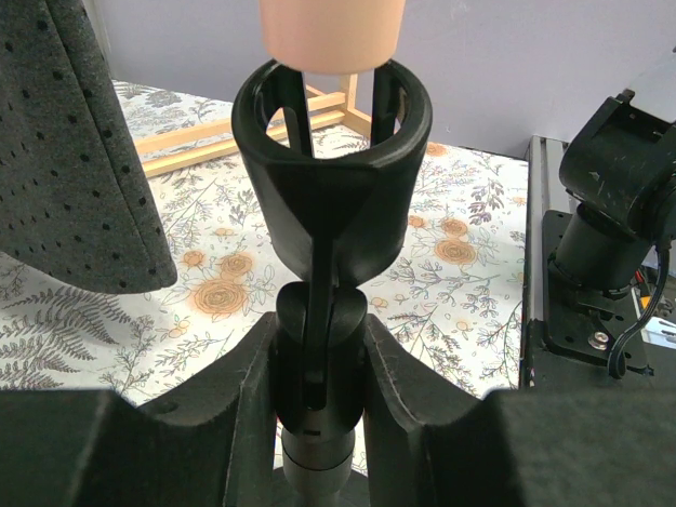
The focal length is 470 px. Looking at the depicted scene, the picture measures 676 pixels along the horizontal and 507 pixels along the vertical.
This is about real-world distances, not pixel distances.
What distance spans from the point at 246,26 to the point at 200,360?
558mm

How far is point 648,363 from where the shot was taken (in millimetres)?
342

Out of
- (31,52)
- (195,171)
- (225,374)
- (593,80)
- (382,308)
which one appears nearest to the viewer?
(225,374)

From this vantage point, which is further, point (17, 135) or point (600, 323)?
point (600, 323)

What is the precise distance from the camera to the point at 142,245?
0.906ft

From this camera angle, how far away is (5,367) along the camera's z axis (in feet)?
1.004

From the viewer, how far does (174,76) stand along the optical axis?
2.540ft

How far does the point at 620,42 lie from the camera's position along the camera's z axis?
1.893ft

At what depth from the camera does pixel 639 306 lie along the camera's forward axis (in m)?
0.408

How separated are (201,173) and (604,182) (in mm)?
395

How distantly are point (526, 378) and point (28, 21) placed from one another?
358 millimetres

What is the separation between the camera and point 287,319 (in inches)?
4.29

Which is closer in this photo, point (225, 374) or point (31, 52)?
point (225, 374)

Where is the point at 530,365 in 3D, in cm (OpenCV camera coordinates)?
(14.0, 8.2, 33.9)

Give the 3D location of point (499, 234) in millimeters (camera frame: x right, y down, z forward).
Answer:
(162, -20, 472)

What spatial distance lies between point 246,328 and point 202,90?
56.0 centimetres

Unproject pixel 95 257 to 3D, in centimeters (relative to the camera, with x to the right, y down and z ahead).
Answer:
(-14.7, 0.3, 27.9)

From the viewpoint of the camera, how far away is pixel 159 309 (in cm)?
35.7

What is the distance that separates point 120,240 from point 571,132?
2.014 ft

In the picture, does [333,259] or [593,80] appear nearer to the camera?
[333,259]

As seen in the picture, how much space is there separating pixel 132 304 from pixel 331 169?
1.050ft

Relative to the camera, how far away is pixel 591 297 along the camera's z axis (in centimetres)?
38.4

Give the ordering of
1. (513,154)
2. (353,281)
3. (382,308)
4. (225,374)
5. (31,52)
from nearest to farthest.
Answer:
(225,374)
(353,281)
(31,52)
(382,308)
(513,154)
